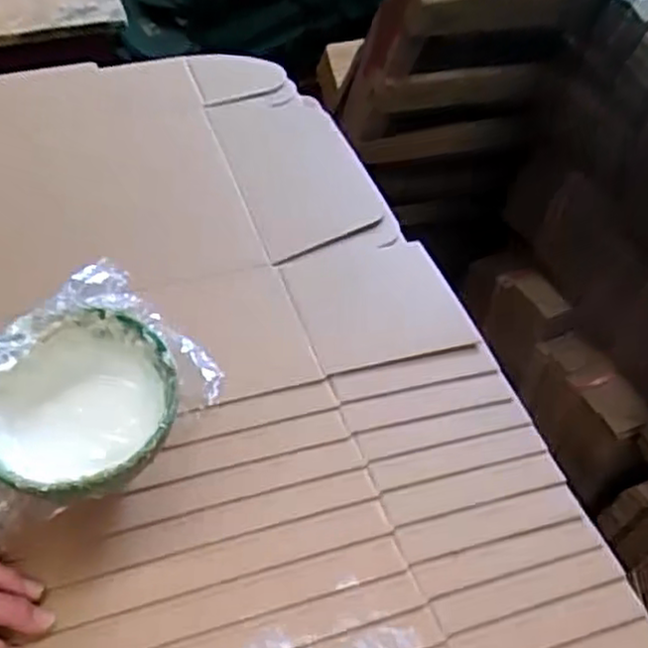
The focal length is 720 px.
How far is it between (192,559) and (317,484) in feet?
0.326

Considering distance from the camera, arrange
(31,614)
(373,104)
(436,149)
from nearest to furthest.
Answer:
(31,614)
(373,104)
(436,149)

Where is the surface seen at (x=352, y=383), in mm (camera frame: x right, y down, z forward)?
(22, 46, 550)

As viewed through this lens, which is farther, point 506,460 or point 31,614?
point 506,460

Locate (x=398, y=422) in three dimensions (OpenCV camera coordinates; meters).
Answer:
(0.055, 0.074, 0.536)

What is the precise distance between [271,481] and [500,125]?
0.924m

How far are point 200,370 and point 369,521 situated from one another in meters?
0.163

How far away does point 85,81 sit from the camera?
0.857 metres

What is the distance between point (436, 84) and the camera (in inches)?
43.85

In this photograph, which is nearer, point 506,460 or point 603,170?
point 506,460

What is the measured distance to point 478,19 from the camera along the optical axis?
95.8 cm

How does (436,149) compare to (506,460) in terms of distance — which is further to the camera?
(436,149)

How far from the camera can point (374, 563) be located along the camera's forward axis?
463mm

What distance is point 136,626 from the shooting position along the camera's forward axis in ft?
1.393

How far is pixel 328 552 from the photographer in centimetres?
46.5

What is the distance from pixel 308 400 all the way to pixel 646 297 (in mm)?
678

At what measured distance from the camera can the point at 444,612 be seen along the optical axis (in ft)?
1.468

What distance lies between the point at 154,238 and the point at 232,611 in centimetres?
64.9

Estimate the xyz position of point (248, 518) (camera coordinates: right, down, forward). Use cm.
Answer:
(-5.1, 13.1, 47.5)

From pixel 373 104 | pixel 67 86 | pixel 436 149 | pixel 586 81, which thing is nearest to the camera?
pixel 67 86

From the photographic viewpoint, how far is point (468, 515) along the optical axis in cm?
49.3

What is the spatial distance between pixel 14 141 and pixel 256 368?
49.4 cm

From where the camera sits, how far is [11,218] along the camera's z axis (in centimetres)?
101.0
